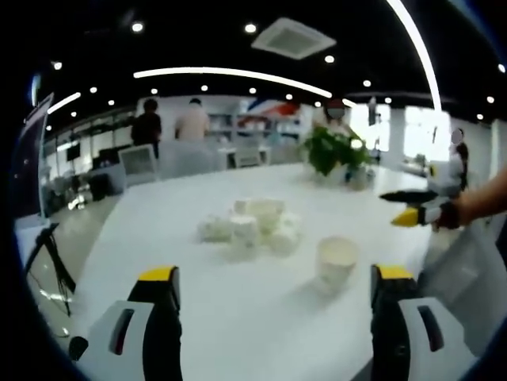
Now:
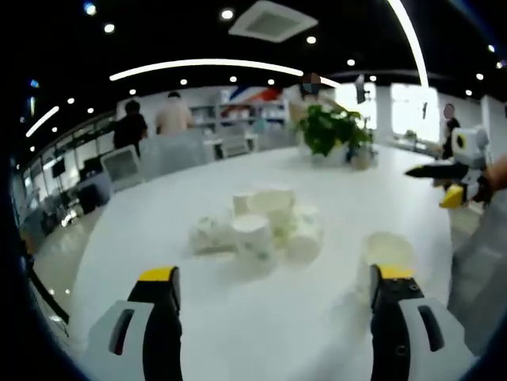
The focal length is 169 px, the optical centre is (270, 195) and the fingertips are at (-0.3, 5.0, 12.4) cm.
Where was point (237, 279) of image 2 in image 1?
[228, 261]
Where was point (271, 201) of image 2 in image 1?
[263, 207]
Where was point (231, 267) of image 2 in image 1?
[226, 251]
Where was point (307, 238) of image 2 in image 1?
[284, 236]
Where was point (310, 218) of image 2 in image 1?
[291, 222]
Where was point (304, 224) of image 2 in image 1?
[285, 226]
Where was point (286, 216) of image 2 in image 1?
[273, 219]
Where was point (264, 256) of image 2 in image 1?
[250, 245]
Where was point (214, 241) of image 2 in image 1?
[216, 232]
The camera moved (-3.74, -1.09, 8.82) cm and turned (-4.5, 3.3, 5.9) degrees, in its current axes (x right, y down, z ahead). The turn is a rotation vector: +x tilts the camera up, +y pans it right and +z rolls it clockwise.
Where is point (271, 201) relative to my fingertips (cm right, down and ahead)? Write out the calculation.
Match in image 1: (263, 207)
Lens distortion: small
Corrected for the turn = (263, 207) rotated by (4.5, -3.3, -5.9) degrees = (254, 195)
Shift in x = 254 - 271 = -17 px
Pixels from centre = 254 - 270 = -16 px
Depth = (focal length · move right - pixels from centre · move ahead) / shift = (169 · (-3.74) - (-16) · 8.82) / (-17) = (-632.06 - (-141.12)) / (-17) = -490.94 / (-17) = 28.9 cm
Right of the camera = (x - centre x) · depth / focal length = (271 - 270) · 28.9 / 169 = 0.2 cm
Down from the camera = (y - centre y) · depth / focal length = (201 - 195) · 28.9 / 169 = 1.0 cm
Offset = (right, down, depth) - fingertips = (0.2, 1.0, 28.9) - (-0.3, 5.0, 12.4) = (0.5, -4.0, 16.5) cm
Would the fingertips close on that exact spot? no
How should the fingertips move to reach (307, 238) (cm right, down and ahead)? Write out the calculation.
Match in image 1: (284, 236)
Lens distortion: small
Corrected for the turn = (284, 236) rotated by (4.5, -3.3, -5.9) degrees = (277, 221)
Shift in x = 277 - 307 = -30 px
Pixels from centre = 277 - 270 = 7 px
Depth = (focal length · move right - pixels from centre · move ahead) / shift = (169 · (-3.74) - 7 · 8.82) / (-30) = (-632.06 - 61.74) / (-30) = -693.8 / (-30) = 23.1 cm
Right of the camera ≈ 5.3 cm
Down from the camera ≈ 6.1 cm
Offset = (right, down, depth) - fingertips = (5.3, 6.1, 23.1) - (-0.3, 5.0, 12.4) = (5.6, 1.1, 10.7) cm
Would the fingertips close on that exact spot? no
